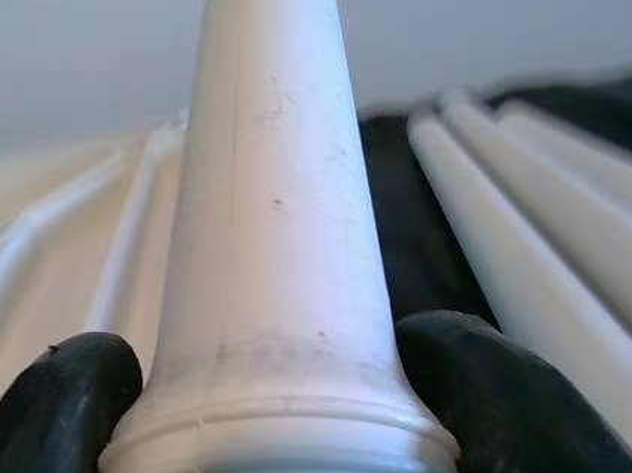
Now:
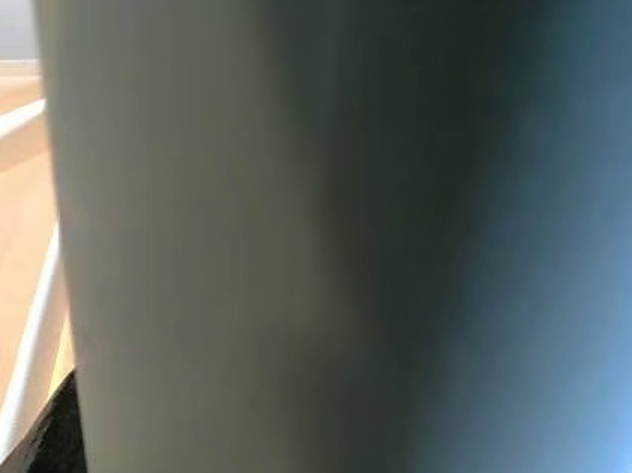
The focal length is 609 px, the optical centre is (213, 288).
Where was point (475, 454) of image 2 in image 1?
out of view
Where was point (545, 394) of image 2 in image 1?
out of view
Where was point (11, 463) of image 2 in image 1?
on the gripper
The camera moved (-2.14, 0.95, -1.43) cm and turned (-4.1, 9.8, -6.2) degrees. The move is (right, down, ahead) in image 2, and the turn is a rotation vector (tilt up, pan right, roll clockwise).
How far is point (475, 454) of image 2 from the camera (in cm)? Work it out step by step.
Same point in image 1: out of view, so can't triangulate
Depth by eye ~ 5.3 cm
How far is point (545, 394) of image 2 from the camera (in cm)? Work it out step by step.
Same point in image 1: out of view, so can't triangulate
Depth by eye ~ 5.1 cm
